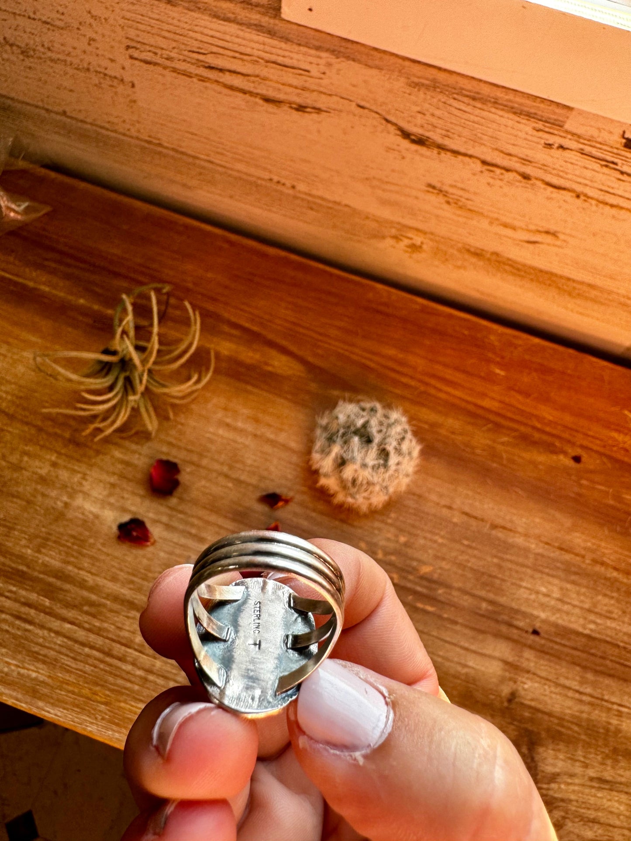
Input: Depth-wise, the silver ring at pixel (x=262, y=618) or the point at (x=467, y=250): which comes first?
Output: The silver ring at pixel (x=262, y=618).
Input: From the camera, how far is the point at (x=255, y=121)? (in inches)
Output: 6.2 inches.
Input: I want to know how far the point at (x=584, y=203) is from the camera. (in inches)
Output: 6.0 inches.
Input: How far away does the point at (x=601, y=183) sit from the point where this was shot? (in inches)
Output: 5.8 inches.
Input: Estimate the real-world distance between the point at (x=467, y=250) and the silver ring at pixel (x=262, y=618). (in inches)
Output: 3.7 inches.
